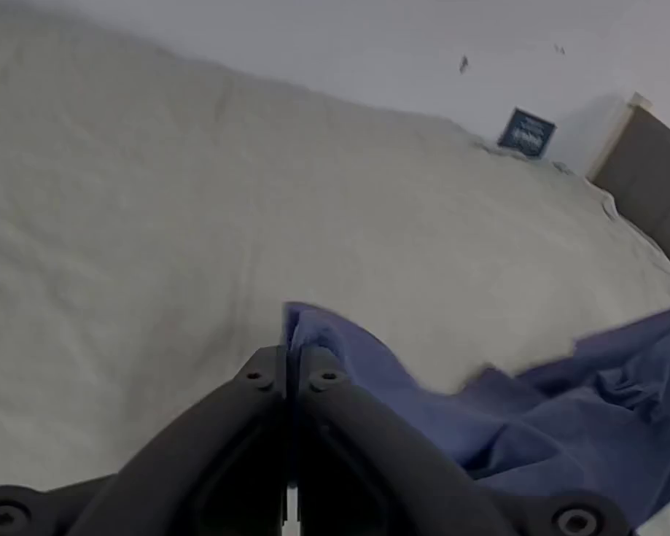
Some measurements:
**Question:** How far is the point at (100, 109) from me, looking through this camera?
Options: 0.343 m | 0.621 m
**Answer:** 0.621 m

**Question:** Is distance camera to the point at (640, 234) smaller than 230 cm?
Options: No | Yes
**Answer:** Yes

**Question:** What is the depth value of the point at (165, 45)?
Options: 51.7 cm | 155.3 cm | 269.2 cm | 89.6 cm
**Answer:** 89.6 cm

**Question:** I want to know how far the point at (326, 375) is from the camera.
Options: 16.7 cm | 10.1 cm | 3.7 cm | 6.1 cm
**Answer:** 10.1 cm

